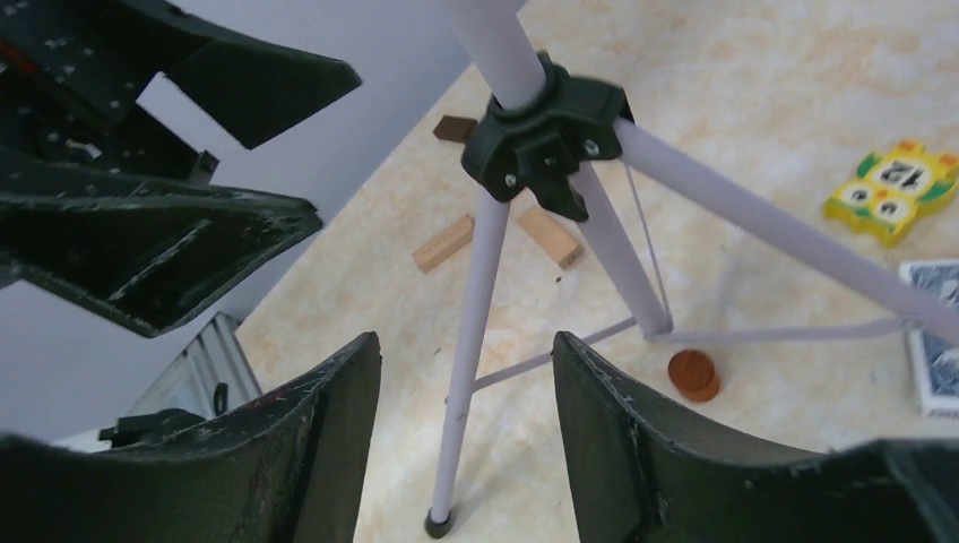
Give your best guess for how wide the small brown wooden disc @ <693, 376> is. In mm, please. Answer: 27 mm wide.
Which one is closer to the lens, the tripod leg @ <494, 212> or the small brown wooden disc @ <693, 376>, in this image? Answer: Pretty sure it's the tripod leg.
